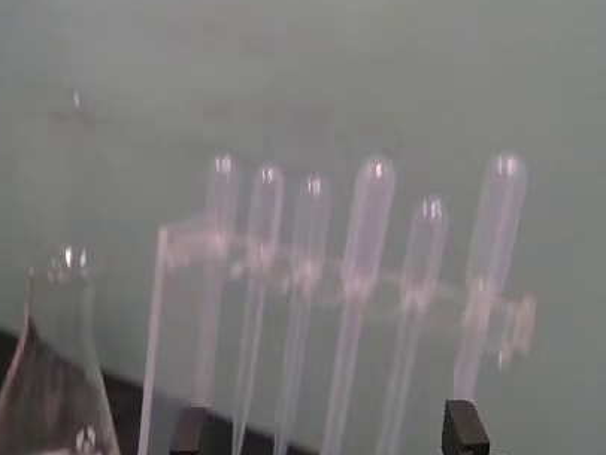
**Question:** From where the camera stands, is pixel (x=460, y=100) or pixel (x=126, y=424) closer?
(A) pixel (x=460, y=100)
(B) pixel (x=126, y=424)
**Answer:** (B) pixel (x=126, y=424)

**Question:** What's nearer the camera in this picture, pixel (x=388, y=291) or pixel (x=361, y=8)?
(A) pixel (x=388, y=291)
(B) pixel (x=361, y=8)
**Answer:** (A) pixel (x=388, y=291)

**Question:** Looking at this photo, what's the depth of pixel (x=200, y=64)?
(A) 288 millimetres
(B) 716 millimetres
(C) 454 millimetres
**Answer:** (B) 716 millimetres

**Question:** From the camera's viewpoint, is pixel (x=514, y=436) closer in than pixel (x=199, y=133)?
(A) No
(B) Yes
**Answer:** (B) Yes

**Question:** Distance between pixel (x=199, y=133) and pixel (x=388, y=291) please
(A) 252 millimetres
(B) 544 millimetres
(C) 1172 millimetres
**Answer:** (B) 544 millimetres

